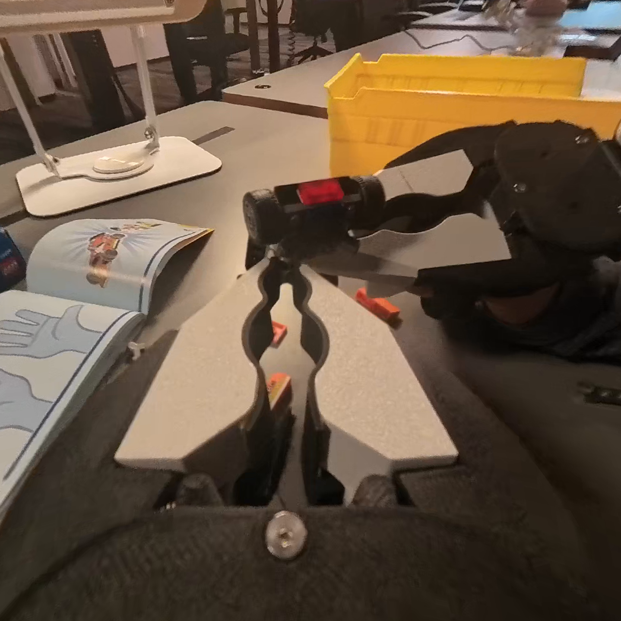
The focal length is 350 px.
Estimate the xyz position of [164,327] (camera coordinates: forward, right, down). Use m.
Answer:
(0.241, -0.104, 0.012)

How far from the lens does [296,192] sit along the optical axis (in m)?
0.13

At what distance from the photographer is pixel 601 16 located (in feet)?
4.86

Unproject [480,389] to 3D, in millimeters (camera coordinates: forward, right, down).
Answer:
(214, 99, 46)

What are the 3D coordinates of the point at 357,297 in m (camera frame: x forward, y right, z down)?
(0.266, 0.034, -0.011)

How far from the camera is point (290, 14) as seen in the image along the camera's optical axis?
11.441 feet

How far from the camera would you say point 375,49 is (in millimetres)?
1038

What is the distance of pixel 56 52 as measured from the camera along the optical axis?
11.274ft

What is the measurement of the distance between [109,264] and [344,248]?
189 mm

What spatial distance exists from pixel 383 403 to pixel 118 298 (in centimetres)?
23.1

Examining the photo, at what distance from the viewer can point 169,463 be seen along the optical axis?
0.06m

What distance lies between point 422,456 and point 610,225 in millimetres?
153

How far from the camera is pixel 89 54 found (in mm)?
2034

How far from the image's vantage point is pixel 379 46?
107.8 centimetres

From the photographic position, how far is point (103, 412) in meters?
0.07

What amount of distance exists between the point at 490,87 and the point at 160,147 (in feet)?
1.51

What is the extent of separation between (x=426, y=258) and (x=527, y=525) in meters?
0.12

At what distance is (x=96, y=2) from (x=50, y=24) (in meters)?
0.05
